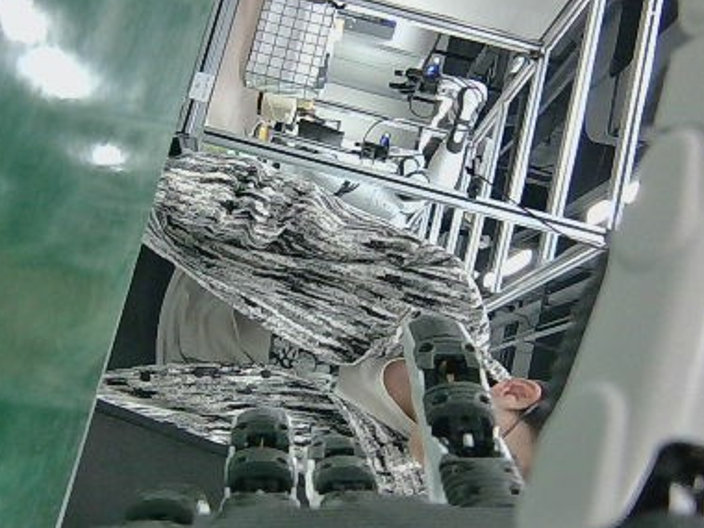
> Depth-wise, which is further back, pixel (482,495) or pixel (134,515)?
pixel (482,495)
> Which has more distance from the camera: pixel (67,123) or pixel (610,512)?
pixel (67,123)
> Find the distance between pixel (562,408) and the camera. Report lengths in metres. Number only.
0.082
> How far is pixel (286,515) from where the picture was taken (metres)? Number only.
0.097
